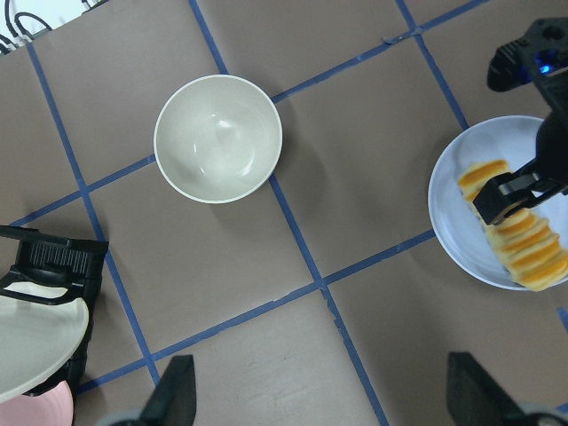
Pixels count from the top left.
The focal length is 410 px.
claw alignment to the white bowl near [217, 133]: 0.104 metres left, 0.119 metres up
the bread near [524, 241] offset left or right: 0.238 metres right
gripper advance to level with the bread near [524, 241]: 0.281 metres
